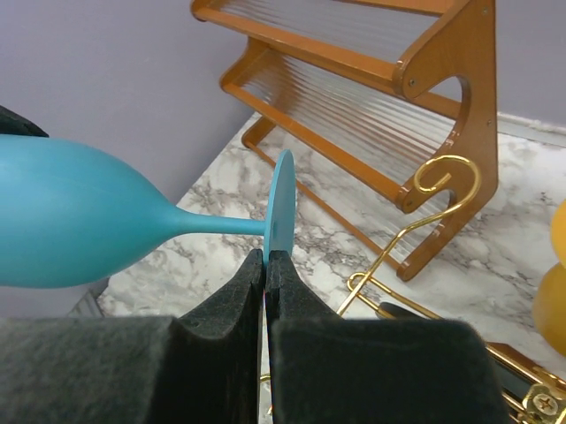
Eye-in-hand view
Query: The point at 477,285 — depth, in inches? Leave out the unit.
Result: 17.6
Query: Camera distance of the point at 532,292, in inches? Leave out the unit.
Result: 16.3
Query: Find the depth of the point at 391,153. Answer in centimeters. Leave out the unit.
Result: 61.7
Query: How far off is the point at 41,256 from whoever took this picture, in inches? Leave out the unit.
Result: 5.9
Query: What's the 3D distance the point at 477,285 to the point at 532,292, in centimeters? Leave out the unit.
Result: 6.0
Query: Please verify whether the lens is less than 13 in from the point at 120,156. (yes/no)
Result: no
